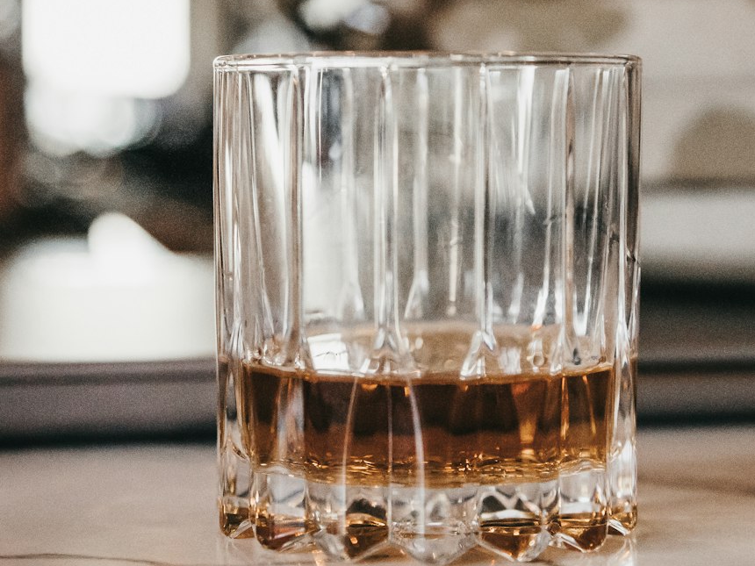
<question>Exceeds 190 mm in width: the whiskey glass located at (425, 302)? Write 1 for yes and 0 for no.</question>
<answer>0</answer>
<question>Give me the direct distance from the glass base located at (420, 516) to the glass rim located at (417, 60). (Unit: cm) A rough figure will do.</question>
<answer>About 8 cm apart.</answer>
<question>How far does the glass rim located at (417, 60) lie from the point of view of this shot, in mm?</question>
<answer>The glass rim located at (417, 60) sits about 381 mm away.</answer>
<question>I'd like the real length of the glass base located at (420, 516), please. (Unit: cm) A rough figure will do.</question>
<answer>My estimate is 8 cm.</answer>
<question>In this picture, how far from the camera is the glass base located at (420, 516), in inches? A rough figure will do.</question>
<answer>Around 15 in.</answer>
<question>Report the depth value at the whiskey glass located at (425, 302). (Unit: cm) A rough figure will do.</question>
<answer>40 cm or so.</answer>
